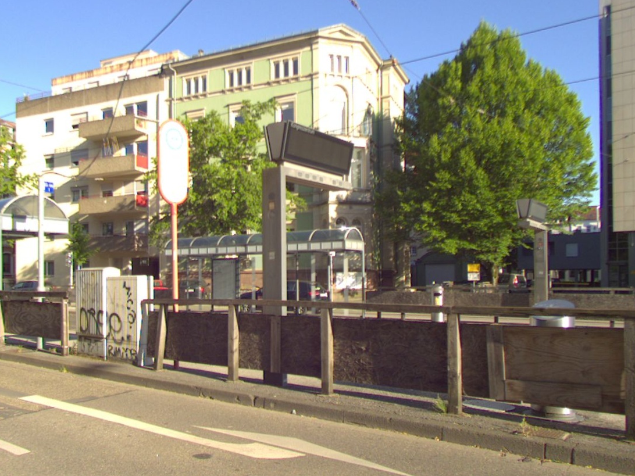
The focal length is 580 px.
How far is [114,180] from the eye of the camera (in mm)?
41481

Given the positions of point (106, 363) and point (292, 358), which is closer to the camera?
point (292, 358)

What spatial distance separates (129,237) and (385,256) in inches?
699

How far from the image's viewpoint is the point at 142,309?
8.42m

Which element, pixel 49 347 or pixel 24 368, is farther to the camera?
pixel 49 347

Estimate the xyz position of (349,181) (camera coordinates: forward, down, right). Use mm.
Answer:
(8483, -788, 431)

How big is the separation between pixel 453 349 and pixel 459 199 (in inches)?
996

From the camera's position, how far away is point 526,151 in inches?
1157

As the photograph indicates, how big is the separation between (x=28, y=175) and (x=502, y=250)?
35525mm

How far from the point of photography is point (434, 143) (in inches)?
1238

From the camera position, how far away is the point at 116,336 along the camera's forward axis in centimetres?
855

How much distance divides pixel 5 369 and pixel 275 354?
485cm

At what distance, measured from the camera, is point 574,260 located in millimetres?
68694

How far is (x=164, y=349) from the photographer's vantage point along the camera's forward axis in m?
8.03

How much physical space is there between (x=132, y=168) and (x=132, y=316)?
1297 inches

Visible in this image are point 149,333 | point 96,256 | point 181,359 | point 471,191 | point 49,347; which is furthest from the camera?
point 96,256

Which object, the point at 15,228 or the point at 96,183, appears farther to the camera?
the point at 96,183

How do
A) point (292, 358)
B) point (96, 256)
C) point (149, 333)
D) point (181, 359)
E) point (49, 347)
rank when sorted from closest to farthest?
point (292, 358) → point (181, 359) → point (149, 333) → point (49, 347) → point (96, 256)

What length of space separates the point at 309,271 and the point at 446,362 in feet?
98.9

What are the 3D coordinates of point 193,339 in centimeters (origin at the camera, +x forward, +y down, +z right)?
(767, 134, -168)

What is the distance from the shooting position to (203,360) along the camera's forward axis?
24.7 feet

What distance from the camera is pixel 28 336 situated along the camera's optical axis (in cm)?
991

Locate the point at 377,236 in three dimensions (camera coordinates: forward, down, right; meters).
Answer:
(41.31, -0.09, 4.03)
